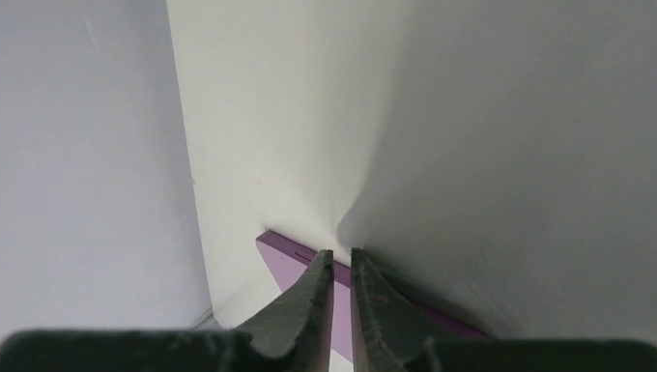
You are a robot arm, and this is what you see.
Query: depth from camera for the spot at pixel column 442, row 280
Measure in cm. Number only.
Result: 11.1
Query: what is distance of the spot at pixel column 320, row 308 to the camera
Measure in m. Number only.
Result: 0.093
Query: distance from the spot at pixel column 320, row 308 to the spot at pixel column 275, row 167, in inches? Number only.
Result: 3.0
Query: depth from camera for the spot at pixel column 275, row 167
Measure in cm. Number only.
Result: 15.9
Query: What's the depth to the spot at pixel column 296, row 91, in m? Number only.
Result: 0.118
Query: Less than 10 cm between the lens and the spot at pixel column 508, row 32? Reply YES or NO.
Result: YES
